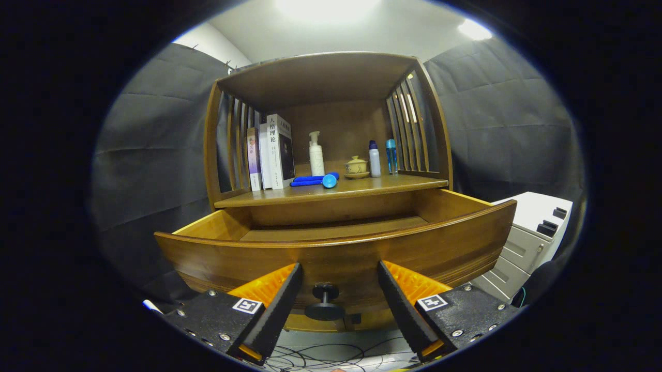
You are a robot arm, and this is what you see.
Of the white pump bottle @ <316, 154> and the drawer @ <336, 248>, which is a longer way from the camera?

the white pump bottle

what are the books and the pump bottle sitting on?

a wooden shelf above a drawer

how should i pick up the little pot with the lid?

grip it gently around the body and keep it upright so the lid doesn't slide off.

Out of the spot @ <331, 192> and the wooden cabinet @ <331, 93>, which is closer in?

the spot @ <331, 192>

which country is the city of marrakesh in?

marrakesh is in morocco.

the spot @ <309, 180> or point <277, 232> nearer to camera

point <277, 232>

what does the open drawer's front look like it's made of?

it looks like polished brown wood.

